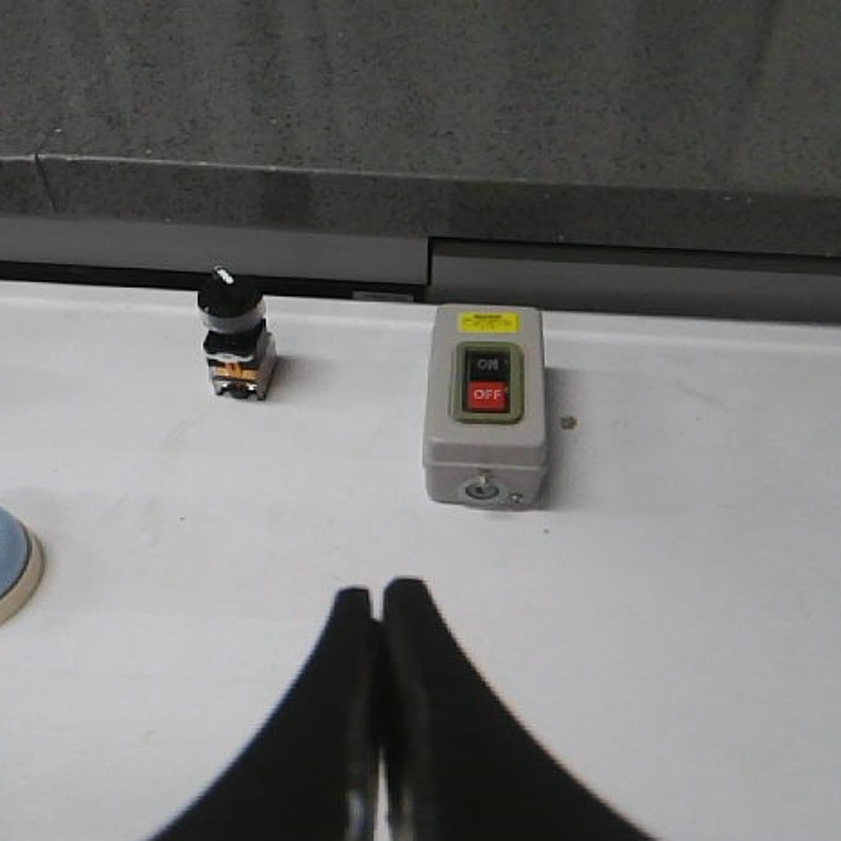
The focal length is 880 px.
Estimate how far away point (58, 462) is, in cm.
47.6
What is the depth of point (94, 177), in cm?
50.7
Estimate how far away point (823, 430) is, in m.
0.479
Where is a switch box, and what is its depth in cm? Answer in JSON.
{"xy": [484, 430], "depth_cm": 41.8}
